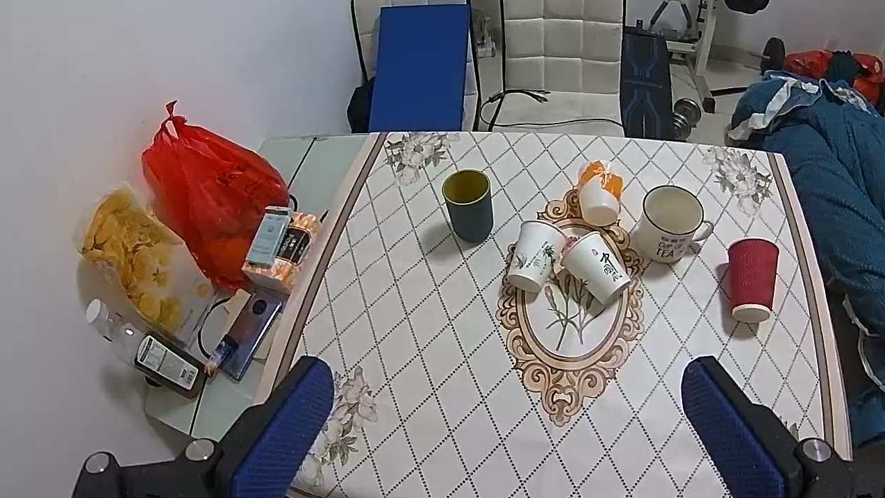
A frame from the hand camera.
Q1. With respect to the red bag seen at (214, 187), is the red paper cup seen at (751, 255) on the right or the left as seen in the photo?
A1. right

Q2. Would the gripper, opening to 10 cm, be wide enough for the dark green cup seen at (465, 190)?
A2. yes

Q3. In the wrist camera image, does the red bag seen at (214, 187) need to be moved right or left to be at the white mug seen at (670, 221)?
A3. right

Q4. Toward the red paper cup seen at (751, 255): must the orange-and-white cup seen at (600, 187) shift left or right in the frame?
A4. right

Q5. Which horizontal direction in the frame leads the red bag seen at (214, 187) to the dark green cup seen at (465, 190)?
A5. right

